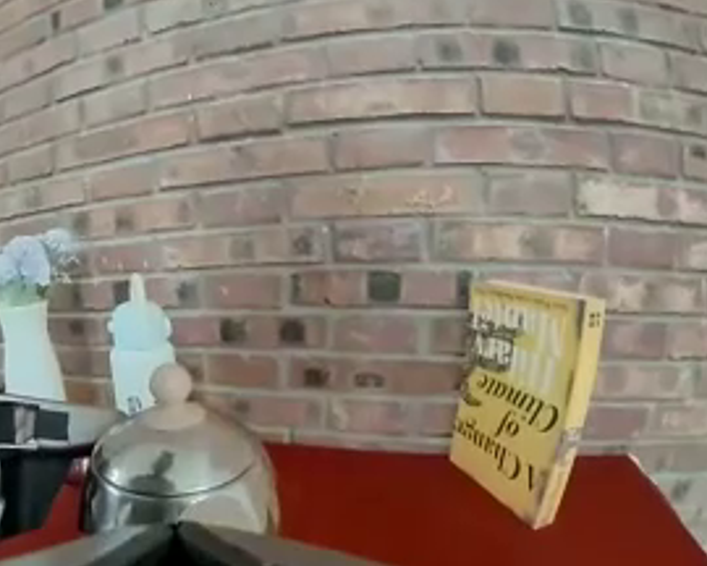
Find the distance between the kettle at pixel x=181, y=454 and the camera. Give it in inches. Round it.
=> 7 inches
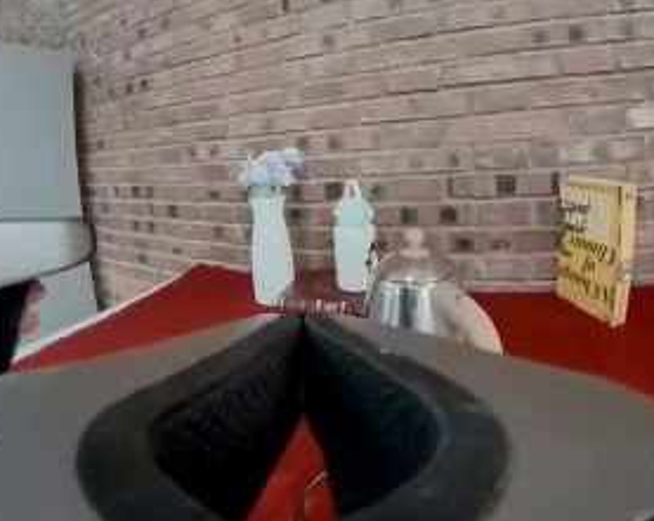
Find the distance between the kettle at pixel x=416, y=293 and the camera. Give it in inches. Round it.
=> 16 inches
